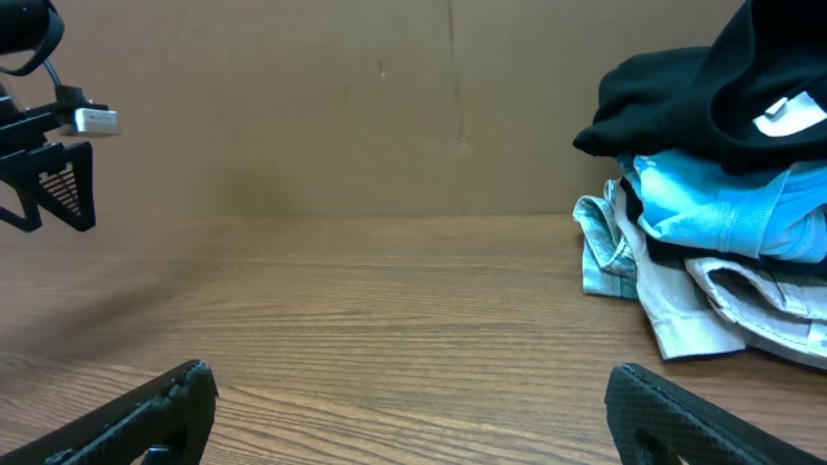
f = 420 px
For the fingers to line up with the dark cloth seen at <685, 96>, the hand should shift 7.7 inches to the right.
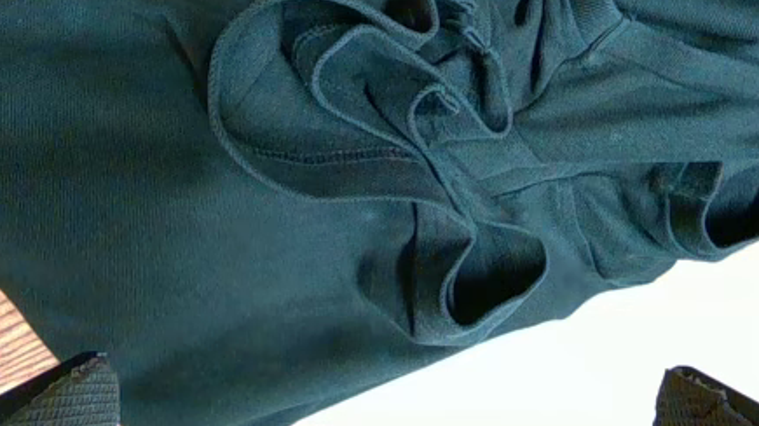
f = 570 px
For the fingers to line up with the fabric seen at <367, 114>, the hand should shift 0.3 inches to the left.
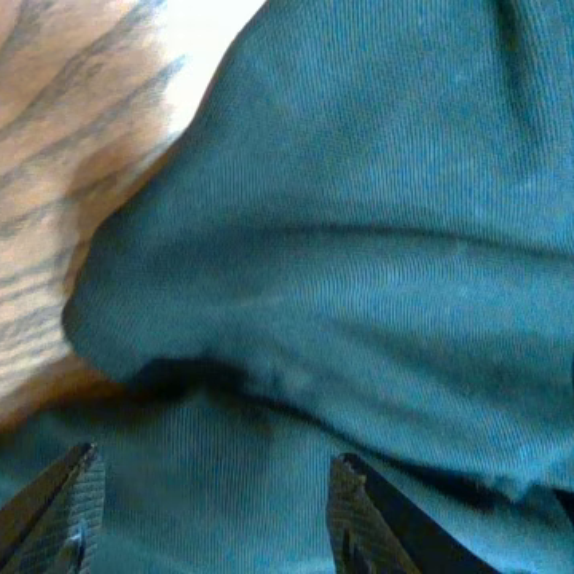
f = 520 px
For the fingers to line up with the fabric seen at <418, 239>, the hand should shift 1.9 inches to the right.
